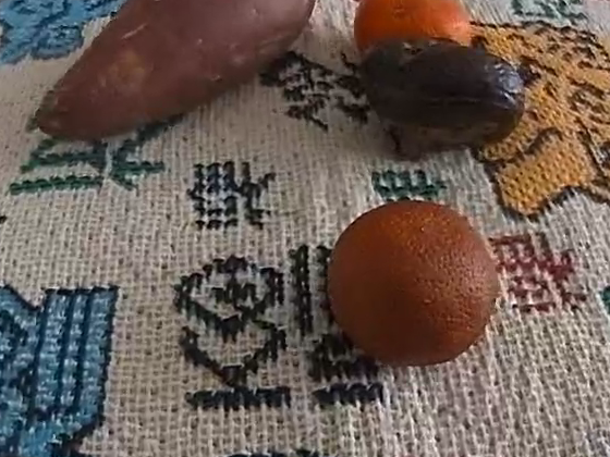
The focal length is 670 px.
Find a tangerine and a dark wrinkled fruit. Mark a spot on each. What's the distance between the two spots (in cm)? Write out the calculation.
Tangerine: pixel (413, 282), depth ≈ 11.6 cm
Dark wrinkled fruit: pixel (430, 90), depth ≈ 14.9 cm
Difference across the image ≈ 4.6 cm
Depth difference = 14.9 − 11.6 = 3.3 cm
Distance = √(difference across the image² + depth difference²) = √(4.6² + 3.3²) = 5.7 cm
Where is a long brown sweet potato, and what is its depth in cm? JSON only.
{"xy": [212, 17], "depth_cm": 15.9}
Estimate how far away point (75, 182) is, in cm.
16.4
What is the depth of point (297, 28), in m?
0.179
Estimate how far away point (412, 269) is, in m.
0.116
